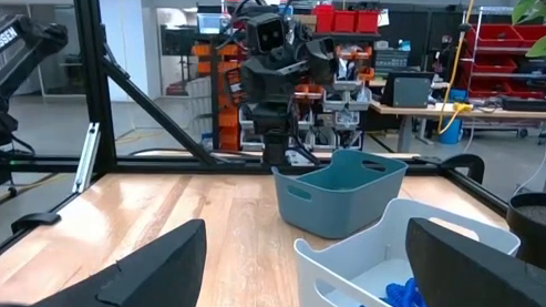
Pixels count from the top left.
1. Is the teal bin located at <332, 201> left or right of the robot hand?
right
2. Please estimate how far the teal bin located at <332, 201> lies ahead of the gripper tips along its pointing axis. (Unit: m)
0.327 m
